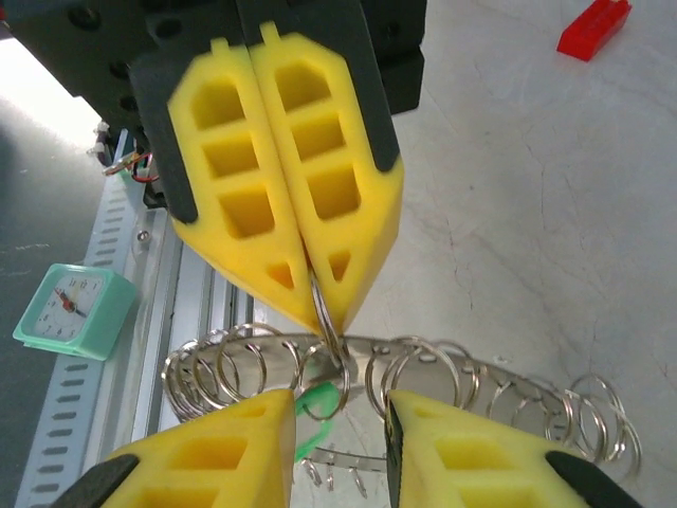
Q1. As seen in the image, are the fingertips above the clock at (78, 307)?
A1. No

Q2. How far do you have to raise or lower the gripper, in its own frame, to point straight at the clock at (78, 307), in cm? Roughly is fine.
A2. Down: 9 cm

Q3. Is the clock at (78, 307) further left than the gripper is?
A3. Yes

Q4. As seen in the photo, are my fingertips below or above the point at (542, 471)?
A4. Above

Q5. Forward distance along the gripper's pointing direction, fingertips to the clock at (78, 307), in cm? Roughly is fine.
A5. About 18 cm

